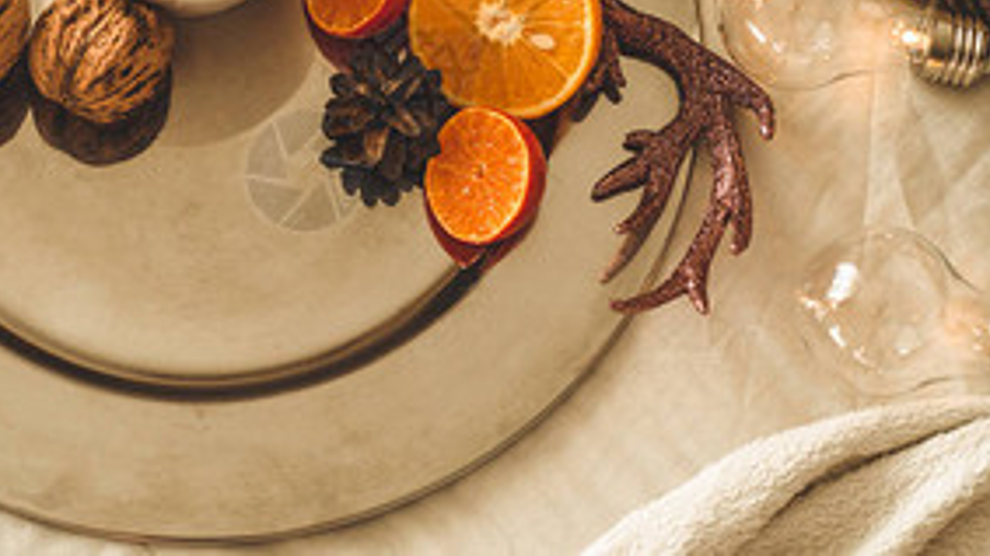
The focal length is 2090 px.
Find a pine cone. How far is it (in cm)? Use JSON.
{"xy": [383, 120], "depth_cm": 67.1}
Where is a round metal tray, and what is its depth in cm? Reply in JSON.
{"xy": [173, 243], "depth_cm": 67.8}
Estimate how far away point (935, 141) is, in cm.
73.3
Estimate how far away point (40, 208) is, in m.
0.674
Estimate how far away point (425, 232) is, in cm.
69.0
